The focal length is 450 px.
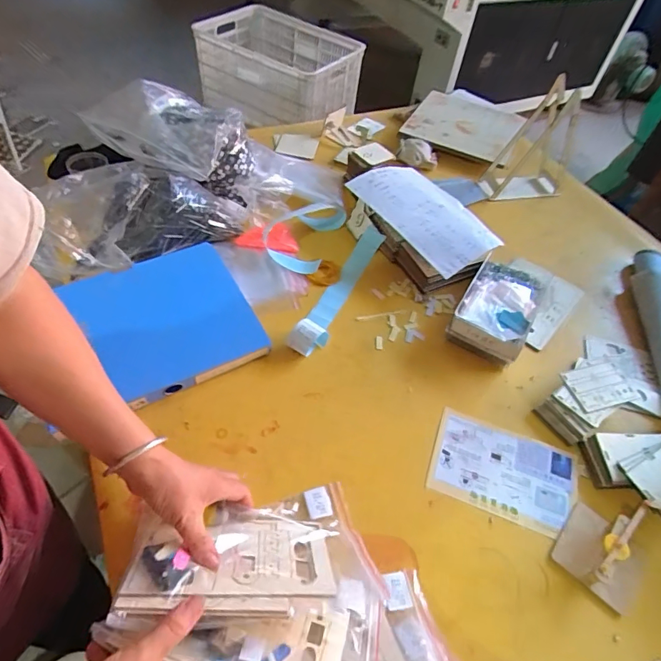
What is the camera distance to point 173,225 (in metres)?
0.826

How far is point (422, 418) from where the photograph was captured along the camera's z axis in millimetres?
696

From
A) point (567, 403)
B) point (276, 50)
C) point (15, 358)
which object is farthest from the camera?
point (276, 50)

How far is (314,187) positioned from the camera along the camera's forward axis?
3.313ft

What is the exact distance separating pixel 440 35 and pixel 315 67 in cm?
58.9

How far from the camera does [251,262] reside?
876 millimetres

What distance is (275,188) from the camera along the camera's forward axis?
36.76 inches

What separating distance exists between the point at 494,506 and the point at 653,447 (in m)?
0.260

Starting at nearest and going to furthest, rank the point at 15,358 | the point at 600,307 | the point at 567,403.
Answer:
the point at 15,358 < the point at 567,403 < the point at 600,307

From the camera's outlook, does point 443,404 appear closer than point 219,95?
Yes

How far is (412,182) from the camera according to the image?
3.110 ft

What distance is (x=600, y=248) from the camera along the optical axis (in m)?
0.961

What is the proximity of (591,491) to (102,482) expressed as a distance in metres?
0.677

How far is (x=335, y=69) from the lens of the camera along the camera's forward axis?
5.420 feet

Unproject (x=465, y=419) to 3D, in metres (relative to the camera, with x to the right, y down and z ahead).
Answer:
(0.211, 0.139, 0.700)

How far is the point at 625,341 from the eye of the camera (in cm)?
83.9

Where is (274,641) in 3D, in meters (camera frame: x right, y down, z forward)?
(-0.055, 0.307, 0.441)

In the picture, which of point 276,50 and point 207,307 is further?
point 276,50

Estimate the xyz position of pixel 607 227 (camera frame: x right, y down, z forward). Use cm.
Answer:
(61.9, -23.1, 99.9)

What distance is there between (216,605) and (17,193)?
0.393 meters

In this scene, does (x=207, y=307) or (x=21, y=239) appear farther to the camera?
(x=207, y=307)

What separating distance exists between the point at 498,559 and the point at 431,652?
0.155 meters

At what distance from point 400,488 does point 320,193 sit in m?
0.648
